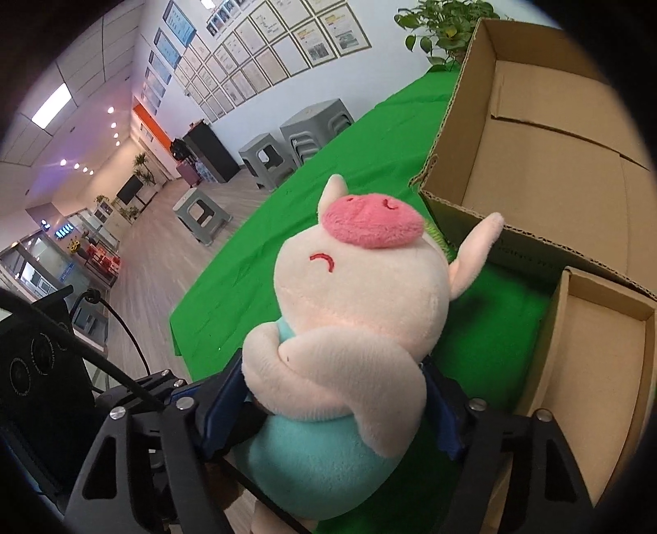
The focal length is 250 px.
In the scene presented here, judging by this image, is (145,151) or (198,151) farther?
(145,151)

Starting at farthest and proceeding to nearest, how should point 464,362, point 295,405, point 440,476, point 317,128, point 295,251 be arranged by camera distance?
point 317,128 → point 464,362 → point 440,476 → point 295,251 → point 295,405

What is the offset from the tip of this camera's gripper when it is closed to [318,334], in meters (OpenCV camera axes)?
(-0.006, -0.019, -0.044)

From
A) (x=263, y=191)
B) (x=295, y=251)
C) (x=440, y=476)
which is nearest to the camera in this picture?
(x=295, y=251)

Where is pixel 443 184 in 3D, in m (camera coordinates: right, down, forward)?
(0.092, -0.081, 0.182)

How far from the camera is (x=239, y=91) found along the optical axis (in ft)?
5.519

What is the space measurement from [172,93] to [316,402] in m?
4.016

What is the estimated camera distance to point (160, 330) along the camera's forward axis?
1774mm

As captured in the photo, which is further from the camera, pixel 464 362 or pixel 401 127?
pixel 401 127

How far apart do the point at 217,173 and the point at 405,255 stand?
3564mm

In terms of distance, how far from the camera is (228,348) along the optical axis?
0.902 ft

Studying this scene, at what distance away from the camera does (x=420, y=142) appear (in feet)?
1.160

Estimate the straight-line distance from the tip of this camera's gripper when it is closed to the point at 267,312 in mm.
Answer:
168

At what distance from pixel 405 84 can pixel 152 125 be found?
16.901 ft

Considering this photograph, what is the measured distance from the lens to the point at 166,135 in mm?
3660

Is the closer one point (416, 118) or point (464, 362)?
point (464, 362)

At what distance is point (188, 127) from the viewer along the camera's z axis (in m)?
2.837

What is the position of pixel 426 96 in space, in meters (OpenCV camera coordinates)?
(0.238, -0.471, 0.475)

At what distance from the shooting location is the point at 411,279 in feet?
0.309

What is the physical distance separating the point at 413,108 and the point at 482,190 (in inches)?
15.85

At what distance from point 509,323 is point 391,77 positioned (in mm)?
1384

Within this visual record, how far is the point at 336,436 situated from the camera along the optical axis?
3.20 inches

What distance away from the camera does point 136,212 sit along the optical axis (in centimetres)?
496.1

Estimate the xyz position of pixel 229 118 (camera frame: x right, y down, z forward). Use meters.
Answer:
(-1.117, -1.790, 2.153)

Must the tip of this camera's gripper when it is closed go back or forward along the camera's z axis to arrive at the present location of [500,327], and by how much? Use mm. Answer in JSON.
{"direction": "forward", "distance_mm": 37}

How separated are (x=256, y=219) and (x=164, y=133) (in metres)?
5.442

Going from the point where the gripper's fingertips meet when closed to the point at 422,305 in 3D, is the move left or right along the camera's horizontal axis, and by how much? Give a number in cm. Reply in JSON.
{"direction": "right", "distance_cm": 3.4}
